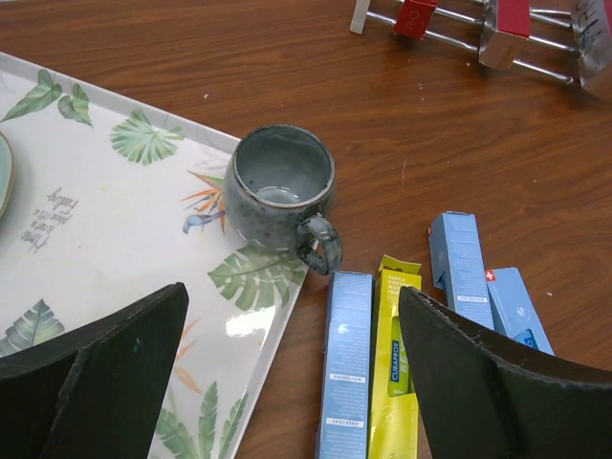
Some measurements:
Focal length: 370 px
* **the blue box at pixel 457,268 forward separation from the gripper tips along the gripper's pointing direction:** 11.4 centimeters
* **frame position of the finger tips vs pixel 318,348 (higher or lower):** higher
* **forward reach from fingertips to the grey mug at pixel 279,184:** 19.8 centimeters
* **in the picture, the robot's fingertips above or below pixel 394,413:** above
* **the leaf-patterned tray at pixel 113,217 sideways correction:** 17.5 centimeters left
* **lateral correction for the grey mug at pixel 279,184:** left
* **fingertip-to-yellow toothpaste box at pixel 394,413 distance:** 17.7 centimeters
